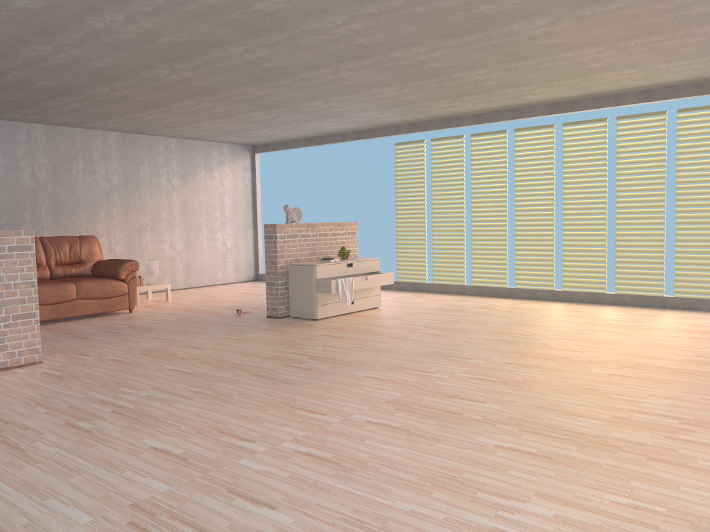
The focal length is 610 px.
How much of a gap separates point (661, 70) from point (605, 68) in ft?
1.95

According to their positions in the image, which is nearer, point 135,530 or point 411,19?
point 135,530

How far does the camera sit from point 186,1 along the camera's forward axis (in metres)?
3.87

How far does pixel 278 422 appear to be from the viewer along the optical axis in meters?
3.29

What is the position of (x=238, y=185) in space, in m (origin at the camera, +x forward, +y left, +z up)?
(10.98, 2.09, 1.43)

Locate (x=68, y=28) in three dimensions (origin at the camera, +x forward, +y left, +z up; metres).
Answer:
(4.35, 2.02, 1.68)

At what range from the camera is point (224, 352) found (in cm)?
513

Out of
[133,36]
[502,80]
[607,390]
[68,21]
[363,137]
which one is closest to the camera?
[607,390]

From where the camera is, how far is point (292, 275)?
6.80 meters

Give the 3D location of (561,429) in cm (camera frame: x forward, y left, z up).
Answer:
(309, -104, -82)

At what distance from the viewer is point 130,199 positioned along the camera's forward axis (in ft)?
30.7

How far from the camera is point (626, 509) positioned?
7.35ft

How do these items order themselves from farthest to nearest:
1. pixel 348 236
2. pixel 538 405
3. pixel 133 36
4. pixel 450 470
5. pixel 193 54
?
pixel 348 236, pixel 193 54, pixel 133 36, pixel 538 405, pixel 450 470

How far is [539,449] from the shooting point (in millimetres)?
2837

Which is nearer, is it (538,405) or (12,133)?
(538,405)

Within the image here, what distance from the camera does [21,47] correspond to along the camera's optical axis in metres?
4.77

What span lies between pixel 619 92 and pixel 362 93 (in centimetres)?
295

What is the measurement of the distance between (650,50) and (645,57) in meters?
0.21

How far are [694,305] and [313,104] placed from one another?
4901 mm

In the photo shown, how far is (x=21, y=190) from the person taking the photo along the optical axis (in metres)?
8.16

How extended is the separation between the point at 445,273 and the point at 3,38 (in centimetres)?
607

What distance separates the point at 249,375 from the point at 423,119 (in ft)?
17.8

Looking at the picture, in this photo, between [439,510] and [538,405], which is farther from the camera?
[538,405]
